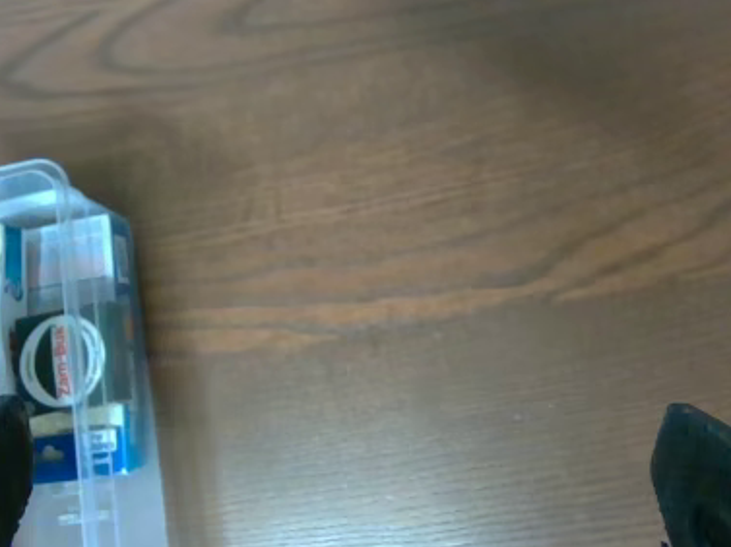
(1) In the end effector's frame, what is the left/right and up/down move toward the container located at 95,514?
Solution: Left 15.2 cm and down 25.2 cm.
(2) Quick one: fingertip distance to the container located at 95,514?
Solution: About 35.7 cm.
